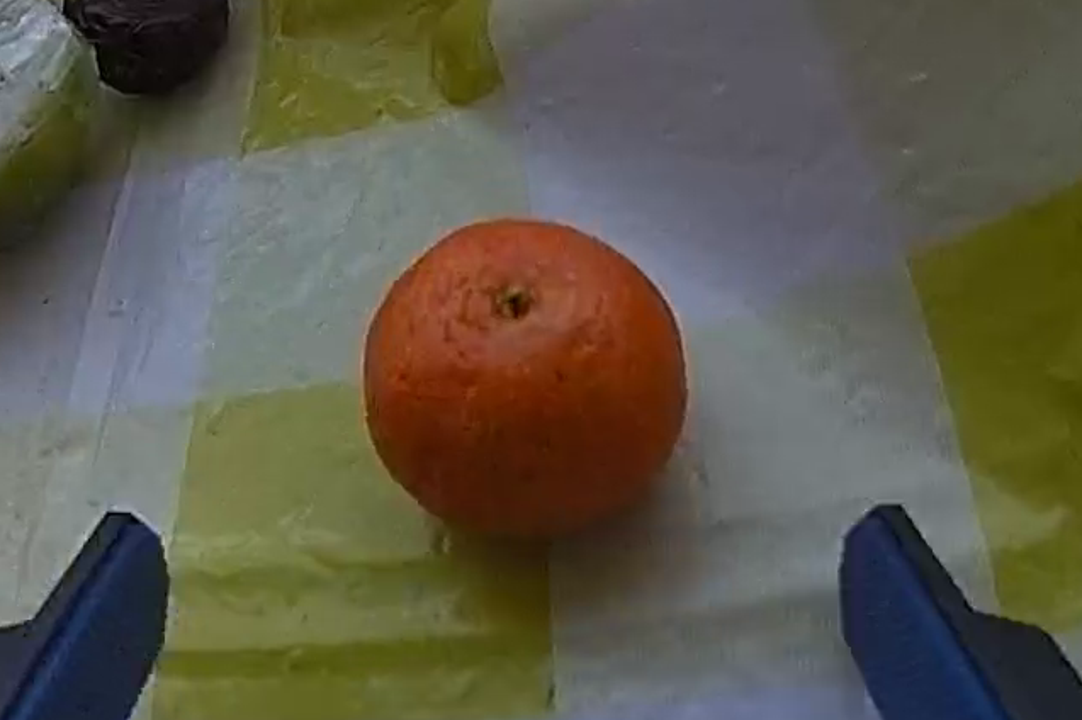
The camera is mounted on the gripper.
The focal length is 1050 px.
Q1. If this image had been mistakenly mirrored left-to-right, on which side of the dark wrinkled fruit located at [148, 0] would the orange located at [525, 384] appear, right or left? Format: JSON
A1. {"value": "left"}

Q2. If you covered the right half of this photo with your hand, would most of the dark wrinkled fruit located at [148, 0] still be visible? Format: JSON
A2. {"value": "yes"}

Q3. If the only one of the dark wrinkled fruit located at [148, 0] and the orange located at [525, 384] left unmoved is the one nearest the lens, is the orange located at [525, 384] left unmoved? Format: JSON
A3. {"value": "yes"}

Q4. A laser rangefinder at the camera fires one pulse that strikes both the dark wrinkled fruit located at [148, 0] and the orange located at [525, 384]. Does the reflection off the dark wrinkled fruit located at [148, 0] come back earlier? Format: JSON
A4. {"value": "no"}

